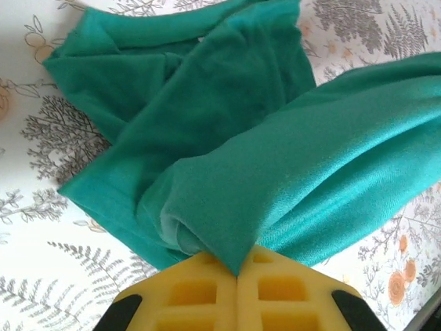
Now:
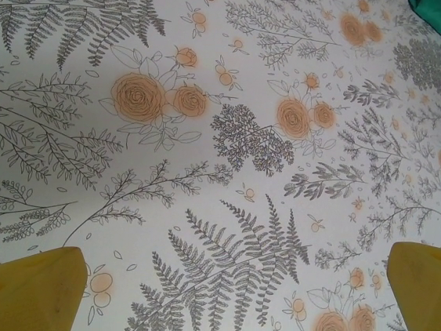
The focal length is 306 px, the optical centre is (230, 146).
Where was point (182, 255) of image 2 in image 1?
out of view
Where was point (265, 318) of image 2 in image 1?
out of view
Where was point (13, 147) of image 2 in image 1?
out of view
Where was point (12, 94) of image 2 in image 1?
out of view
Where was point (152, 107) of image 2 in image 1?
out of view
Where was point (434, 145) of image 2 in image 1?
hidden
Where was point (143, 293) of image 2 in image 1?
out of view
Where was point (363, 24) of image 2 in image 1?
out of view
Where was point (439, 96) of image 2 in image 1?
[363, 47]
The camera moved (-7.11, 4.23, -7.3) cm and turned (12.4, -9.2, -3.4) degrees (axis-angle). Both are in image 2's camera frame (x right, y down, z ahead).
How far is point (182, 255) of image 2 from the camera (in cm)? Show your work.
Match in image 1: out of view, so can't triangulate
Depth by eye ≈ 21.6 cm
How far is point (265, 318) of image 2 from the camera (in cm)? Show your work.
Match in image 1: out of view, so can't triangulate
Depth by eye ≈ 23.3 cm
